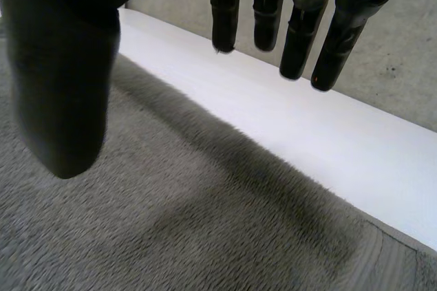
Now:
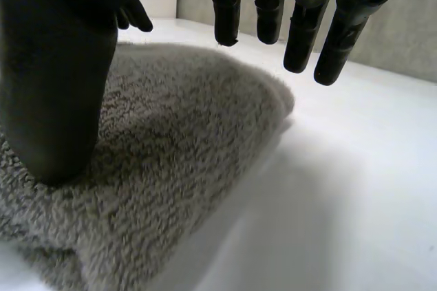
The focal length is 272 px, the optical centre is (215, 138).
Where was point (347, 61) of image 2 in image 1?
[257, 54]
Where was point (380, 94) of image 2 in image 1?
[264, 91]
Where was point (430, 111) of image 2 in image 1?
[299, 110]
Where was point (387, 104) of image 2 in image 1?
[262, 102]
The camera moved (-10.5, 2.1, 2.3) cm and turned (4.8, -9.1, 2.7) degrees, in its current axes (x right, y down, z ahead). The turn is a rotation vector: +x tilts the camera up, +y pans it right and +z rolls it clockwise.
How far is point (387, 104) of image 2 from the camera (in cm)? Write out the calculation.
Same point in image 1: (262, 102)
Lens distortion: small
Without the rotation = (262, 102) rotated by (-4.8, 9.1, -2.7) degrees = (306, 121)
Parallax in x = 306 - 387 = -81 px
Pixels from centre = 306 - 215 = 91 px
Depth = (focal length × move right - pixels from centre × move ahead) / parallax = (272 × (-10.5) - 91 × 2.3) / (-81) = (-2856 - 209.3) / (-81) = -3065.3 / (-81) = 37.8 cm
